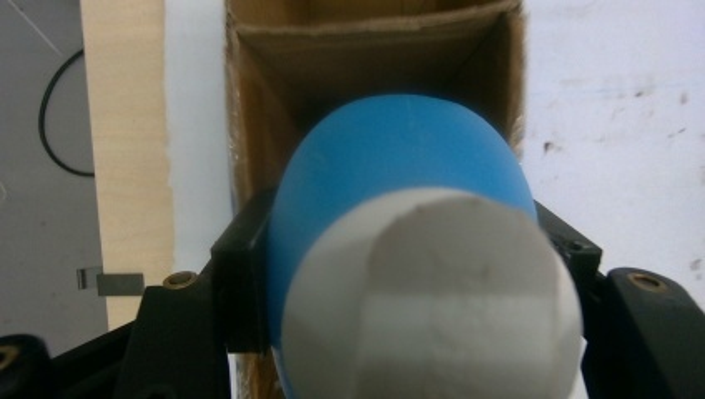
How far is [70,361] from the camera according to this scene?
0.07 m

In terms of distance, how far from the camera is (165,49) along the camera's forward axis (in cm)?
29.0

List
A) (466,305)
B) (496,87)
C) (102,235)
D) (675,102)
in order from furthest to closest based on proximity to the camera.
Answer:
(102,235)
(675,102)
(496,87)
(466,305)

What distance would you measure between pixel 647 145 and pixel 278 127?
276 millimetres

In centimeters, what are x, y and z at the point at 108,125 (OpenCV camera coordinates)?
(-20.3, -6.2, 30.0)

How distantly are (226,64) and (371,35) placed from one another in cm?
4.9

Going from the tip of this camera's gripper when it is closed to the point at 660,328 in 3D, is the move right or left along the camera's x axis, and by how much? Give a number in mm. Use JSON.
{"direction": "right", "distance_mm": 42}

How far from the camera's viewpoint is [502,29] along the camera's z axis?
0.12m

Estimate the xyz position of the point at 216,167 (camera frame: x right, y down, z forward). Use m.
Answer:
(-0.108, -0.026, 0.289)

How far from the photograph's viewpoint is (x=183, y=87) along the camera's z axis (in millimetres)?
289

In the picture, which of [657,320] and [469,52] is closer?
[657,320]

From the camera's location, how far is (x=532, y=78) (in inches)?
10.66

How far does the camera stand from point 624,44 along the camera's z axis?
0.867ft

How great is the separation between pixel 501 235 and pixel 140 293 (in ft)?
1.10

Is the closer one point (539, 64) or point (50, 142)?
point (539, 64)

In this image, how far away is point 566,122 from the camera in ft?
0.89

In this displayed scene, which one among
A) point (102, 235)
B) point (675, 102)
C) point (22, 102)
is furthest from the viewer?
point (22, 102)

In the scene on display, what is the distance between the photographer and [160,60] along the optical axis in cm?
29.4

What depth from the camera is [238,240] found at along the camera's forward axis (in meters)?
0.08

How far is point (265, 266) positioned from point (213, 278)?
0.036 ft

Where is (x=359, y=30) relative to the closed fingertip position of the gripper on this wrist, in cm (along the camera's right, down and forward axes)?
(-0.8, -6.2, 0.6)

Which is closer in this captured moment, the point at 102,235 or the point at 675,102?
the point at 675,102

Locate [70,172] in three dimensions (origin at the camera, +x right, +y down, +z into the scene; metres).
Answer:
(-0.708, -0.068, 0.901)

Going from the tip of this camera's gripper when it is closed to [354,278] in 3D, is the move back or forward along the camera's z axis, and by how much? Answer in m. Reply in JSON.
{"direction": "back", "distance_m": 0.054}

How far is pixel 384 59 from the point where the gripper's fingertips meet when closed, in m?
0.07

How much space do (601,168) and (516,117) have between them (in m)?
0.20

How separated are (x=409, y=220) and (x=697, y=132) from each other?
324 mm
